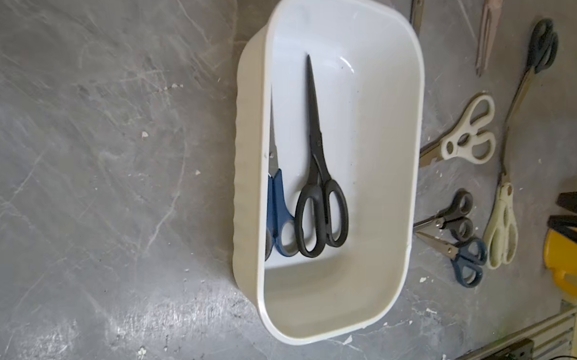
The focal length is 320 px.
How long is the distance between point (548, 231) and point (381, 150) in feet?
1.66

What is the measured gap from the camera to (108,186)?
0.694 feet

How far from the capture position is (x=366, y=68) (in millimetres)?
333

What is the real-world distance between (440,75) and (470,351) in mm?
394

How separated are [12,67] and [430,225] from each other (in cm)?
45.7

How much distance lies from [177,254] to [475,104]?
1.398 ft

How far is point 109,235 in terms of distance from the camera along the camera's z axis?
0.697 ft

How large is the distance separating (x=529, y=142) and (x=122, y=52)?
0.62m

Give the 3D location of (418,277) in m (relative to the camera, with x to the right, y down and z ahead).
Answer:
(0.162, 0.120, 0.445)

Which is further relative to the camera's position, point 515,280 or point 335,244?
point 515,280

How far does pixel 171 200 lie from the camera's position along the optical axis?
240 mm

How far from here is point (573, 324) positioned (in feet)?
2.55

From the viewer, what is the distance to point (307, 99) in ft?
1.03

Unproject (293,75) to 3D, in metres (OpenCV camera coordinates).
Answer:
(0.001, -0.087, 0.302)

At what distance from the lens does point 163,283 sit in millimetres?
239

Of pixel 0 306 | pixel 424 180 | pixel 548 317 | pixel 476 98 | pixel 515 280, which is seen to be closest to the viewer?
pixel 0 306

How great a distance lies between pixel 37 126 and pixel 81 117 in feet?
0.09

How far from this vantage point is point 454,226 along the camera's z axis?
469 millimetres

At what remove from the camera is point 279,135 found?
0.30 metres

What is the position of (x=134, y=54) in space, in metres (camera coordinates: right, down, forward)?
(-0.110, -0.084, 0.219)

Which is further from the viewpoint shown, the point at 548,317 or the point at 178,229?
the point at 548,317

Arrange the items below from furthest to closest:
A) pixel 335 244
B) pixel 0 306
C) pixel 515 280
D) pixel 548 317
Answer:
pixel 548 317
pixel 515 280
pixel 335 244
pixel 0 306

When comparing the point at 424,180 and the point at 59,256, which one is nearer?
the point at 59,256
